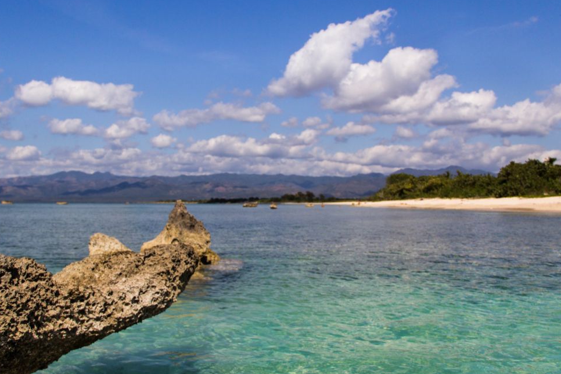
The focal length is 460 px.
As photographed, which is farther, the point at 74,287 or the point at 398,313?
the point at 398,313

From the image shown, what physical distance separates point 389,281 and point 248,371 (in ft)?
35.6

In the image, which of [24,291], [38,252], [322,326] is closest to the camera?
[24,291]

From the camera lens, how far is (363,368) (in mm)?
8979

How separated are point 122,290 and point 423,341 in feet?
22.9

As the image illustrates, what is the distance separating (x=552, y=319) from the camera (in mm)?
12636

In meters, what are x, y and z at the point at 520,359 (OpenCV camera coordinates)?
(4.75, 3.44, 9.47)

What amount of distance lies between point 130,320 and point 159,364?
2630mm

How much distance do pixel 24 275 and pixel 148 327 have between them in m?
6.13

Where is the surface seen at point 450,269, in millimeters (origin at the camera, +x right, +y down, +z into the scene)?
(7753, 3801, 21649)

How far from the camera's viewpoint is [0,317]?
5697 millimetres

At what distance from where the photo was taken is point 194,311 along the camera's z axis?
13679 millimetres

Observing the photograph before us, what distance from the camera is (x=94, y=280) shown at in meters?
7.44

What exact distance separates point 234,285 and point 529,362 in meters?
10.9

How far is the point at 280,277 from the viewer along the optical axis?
64.8 ft

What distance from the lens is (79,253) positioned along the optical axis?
2792 cm

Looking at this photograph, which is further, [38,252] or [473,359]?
[38,252]

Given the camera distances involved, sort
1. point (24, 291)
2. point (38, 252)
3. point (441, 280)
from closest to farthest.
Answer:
1. point (24, 291)
2. point (441, 280)
3. point (38, 252)

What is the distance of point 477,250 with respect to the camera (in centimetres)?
2973

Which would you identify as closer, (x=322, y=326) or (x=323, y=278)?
(x=322, y=326)

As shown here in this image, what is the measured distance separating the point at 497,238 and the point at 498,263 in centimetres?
1435

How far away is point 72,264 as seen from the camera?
8132 mm

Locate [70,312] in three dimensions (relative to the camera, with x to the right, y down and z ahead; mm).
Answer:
(-2982, 1791, 6391)
